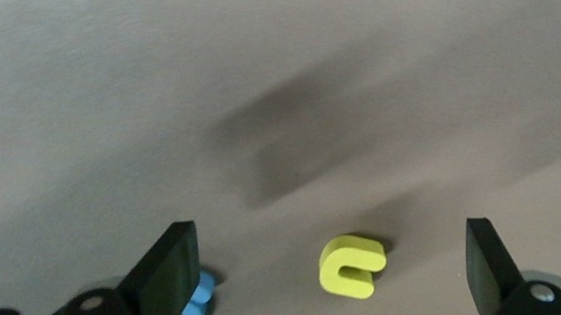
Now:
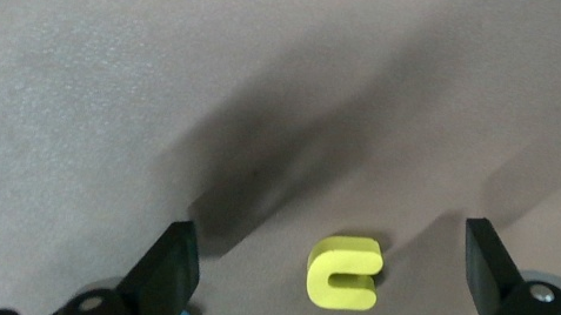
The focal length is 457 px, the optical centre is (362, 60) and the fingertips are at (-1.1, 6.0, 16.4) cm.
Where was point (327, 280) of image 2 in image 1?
[337, 271]
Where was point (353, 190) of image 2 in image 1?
[361, 187]
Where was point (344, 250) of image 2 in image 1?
[352, 249]
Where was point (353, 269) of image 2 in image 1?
[360, 265]
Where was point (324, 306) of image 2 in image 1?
[330, 292]
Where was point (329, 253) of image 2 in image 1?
[343, 250]
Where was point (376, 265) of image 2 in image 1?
[381, 263]
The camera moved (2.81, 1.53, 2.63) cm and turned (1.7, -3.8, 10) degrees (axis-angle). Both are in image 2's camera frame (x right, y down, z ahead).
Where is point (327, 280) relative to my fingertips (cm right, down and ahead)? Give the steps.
Same point in image 1: (337, 271)
Lens distortion: small
Without the rotation = (337, 271) rotated by (-1.7, 3.8, -10) degrees = (406, 286)
Shift in x = 406 - 327 = 79 px
Pixels from centre = 406 - 362 = 44 px
Depth = (focal length * move right - pixels from centre * move ahead) / shift = (457 * 2.81 - 44 * 2.63) / 79 = (1284.17 - 115.72) / 79 = 1168.45 / 79 = 14.8 cm
Right of the camera = (x - centre x) * depth / focal length = (327 - 362) * 14.8 / 457 = -1.1 cm
Down from the camera = (y - centre y) * depth / focal length = (280 - 60) * 14.8 / 457 = 7.1 cm
Offset = (right, down, depth) - fingertips = (-1.1, 7.1, 14.8) - (-1.1, 6.0, 16.4) = (0.0, 1.1, -1.6) cm
If I closed now, would that point be between the fingertips? yes
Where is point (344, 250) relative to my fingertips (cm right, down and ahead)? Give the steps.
Same point in image 1: (352, 249)
Lens distortion: small
Without the rotation = (352, 249) rotated by (-1.7, 3.8, -10) degrees = (417, 262)
Shift in x = 417 - 344 = 73 px
Pixels from centre = 417 - 362 = 55 px
Depth = (focal length * move right - pixels from centre * move ahead) / shift = (457 * 2.81 - 55 * 2.63) / 73 = (1284.17 - 144.65) / 73 = 1139.52 / 73 = 15.6 cm
Right of the camera = (x - centre x) * depth / focal length = (344 - 362) * 15.6 / 457 = -0.6 cm
Down from the camera = (y - centre y) * depth / focal length = (250 - 60) * 15.6 / 457 = 6.5 cm
Offset = (right, down, depth) - fingertips = (-0.6, 6.5, 15.6) - (-1.1, 6.0, 16.4) = (0.5, 0.5, -0.8) cm
If I closed now, would that point be between the fingertips? yes
